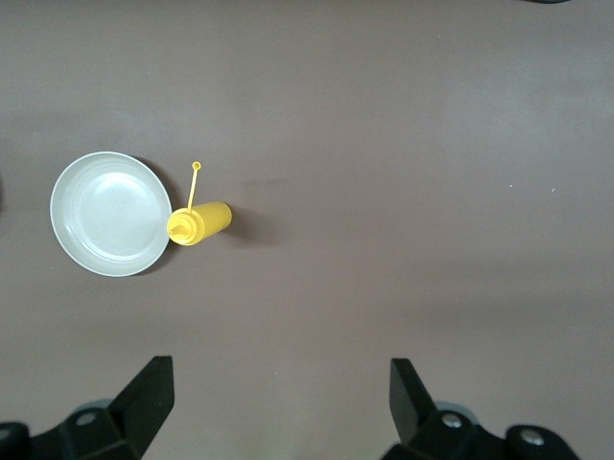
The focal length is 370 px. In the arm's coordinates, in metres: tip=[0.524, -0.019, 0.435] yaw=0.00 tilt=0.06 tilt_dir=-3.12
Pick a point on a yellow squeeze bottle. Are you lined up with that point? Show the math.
Yellow squeeze bottle: pixel (190, 224)
Going straight down, the gripper lands at: (315, 236)
Offset right in the image ≈ -0.149 m
Offset up in the image ≈ 0.036 m
Image right, in the arm's axes = (cos(yaw), sin(yaw)) = (cos(0.00), sin(0.00)) = (1.000, 0.000)
Image up, in the arm's axes = (-sin(yaw), cos(yaw)) = (0.000, 1.000)
Move = offset right × image right + offset up × image up = -0.149 × (1.000, 0.000) + 0.036 × (0.000, 1.000) = (-0.149, 0.036) m
Target = tip + move = (0.524, -0.019) + (-0.149, 0.036) = (0.375, 0.017) m
Length of the move = √((-0.149)² + 0.036²) = 0.153 m
Lined up (within 0.02 m)? 0.153 ≥ 0.02, so no
